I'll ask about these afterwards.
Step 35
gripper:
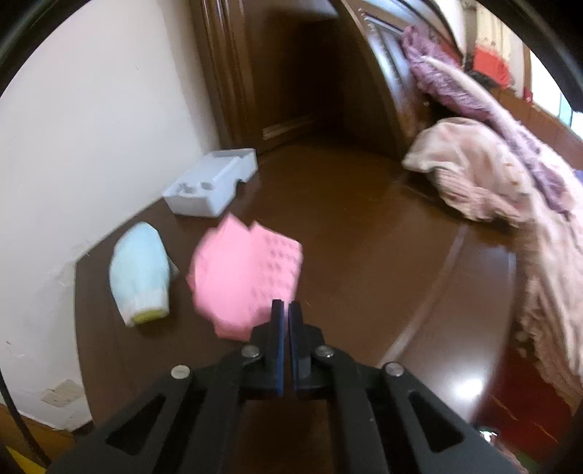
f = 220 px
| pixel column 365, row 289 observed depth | 151 mm |
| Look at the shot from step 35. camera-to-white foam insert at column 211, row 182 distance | 228 mm |
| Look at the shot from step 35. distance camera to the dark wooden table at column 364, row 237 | 186 mm |
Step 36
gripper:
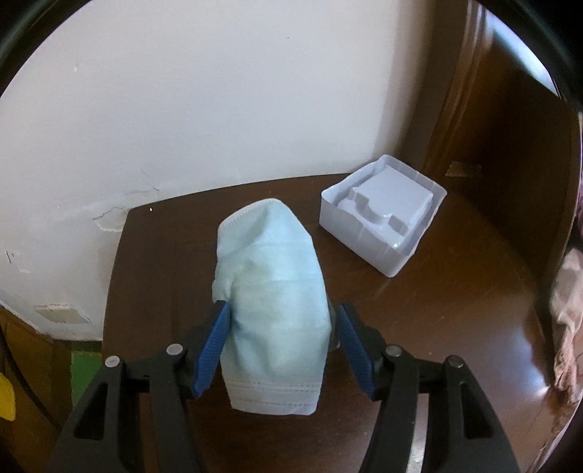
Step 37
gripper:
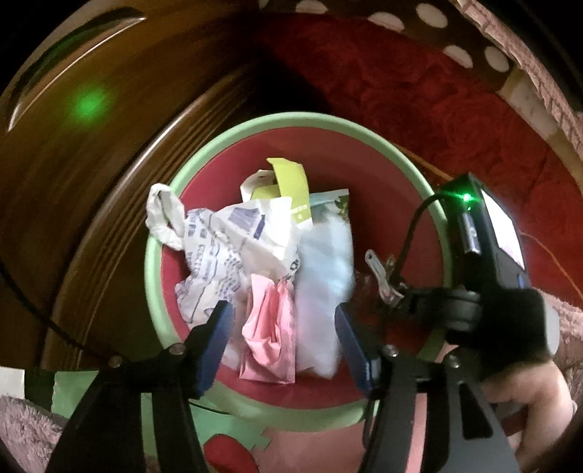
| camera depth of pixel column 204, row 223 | 163 mm |
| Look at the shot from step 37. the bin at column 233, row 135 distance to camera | 177 mm |
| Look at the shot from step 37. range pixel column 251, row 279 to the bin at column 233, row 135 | 126 mm |
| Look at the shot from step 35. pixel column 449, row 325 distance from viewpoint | 119 mm |
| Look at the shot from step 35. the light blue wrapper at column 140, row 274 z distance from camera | 159 mm |
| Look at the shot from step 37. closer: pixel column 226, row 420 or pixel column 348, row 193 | Pixel column 348, row 193 |
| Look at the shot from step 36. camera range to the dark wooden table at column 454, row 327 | 121 mm |
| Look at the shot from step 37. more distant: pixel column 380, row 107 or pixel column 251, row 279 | Pixel column 380, row 107 |
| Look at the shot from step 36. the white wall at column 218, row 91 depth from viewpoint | 130 mm |
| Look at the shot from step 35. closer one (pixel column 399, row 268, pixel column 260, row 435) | Pixel column 260, row 435 |
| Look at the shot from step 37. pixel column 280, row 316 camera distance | 154 mm |
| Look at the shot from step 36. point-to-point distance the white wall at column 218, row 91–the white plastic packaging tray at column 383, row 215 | 150 mm |
